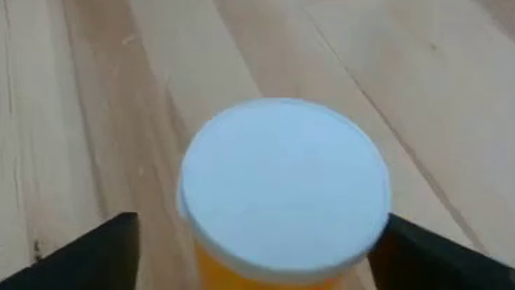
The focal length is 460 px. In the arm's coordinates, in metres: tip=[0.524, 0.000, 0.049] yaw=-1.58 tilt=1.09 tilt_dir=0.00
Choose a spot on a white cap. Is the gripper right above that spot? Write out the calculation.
White cap: at (283, 188)
Where the gripper would land: (257, 233)
Error right in the picture ~ 0.004 m
Error up in the picture ~ -0.001 m
Picture right, in the arm's axes = (cos(yaw), sin(yaw)) = (cos(-1.58), sin(-1.58)) = (-0.009, -1.000)
Picture up, in the arm's axes = (-sin(yaw), cos(yaw)) = (1.000, -0.009)
Move = error right * picture right + error up * picture up = 0.004 * (-0.009, -1.000) + (-0.001) * (1.000, -0.009) = (-0.001, -0.004) m
Goal = tip + move = (0.524, 0.000) + (-0.001, -0.004) = (0.523, -0.004) m
Length of the move = sqrt((-0.001)**2 + (-0.004)**2) = 0.004 m
Lined up (within 0.02 m)? 0.004 < 0.02, so yes
